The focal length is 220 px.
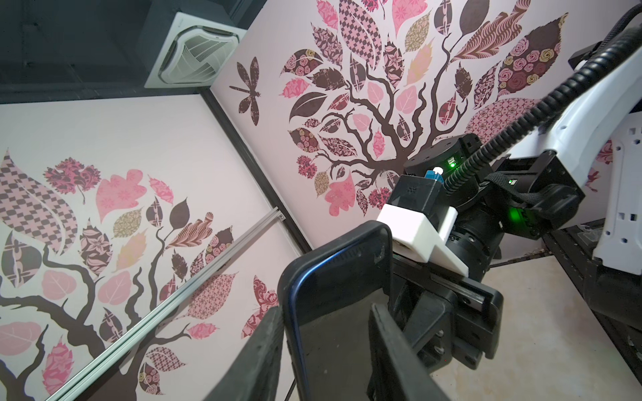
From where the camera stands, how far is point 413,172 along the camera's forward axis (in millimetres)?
229

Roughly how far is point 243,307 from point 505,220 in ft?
2.385

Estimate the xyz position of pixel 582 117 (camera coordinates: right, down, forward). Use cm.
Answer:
(26.3, -7.0, 22.8)

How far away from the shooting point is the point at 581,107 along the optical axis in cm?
23.1

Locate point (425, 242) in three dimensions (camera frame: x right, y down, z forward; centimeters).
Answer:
(6.3, 3.0, 13.9)

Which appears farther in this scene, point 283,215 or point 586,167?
point 283,215

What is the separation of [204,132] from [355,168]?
56.9 centimetres

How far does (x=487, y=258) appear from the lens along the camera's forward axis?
0.213 meters

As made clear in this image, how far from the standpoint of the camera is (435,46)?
548 millimetres

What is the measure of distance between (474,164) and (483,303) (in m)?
0.095

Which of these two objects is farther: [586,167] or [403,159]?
[403,159]

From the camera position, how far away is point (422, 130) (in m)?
0.626

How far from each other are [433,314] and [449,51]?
0.592 meters

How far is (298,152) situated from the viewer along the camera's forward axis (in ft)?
2.710

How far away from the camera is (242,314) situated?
70.2 cm

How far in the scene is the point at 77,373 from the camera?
403mm

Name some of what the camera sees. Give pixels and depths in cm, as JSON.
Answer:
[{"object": "black phone case", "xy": [347, 243], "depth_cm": 11.1}]

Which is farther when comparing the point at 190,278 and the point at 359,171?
the point at 359,171
